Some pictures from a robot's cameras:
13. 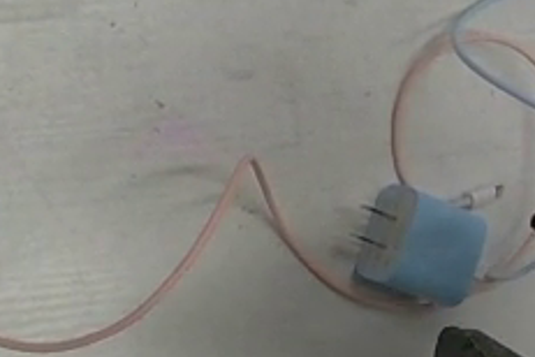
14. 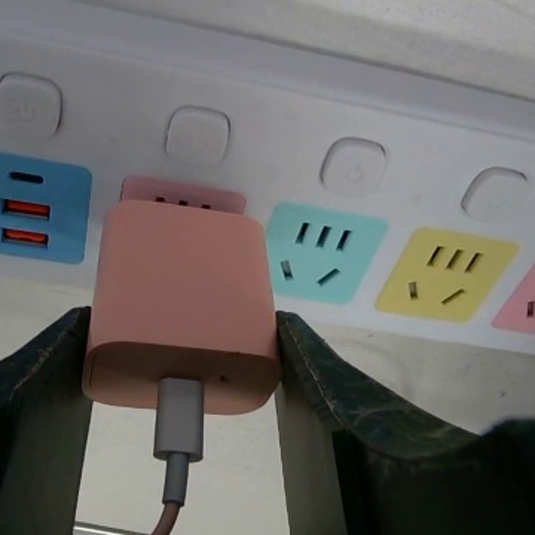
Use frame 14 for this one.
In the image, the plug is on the left.
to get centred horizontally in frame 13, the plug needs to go left.
